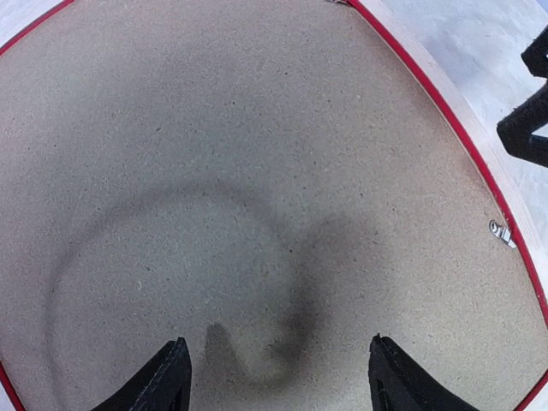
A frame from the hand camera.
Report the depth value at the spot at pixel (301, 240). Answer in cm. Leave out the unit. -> 13.5
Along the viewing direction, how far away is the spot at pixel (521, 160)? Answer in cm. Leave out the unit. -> 16.1
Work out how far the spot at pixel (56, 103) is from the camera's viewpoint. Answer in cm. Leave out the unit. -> 15.1
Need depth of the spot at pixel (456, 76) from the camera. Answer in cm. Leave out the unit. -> 17.1
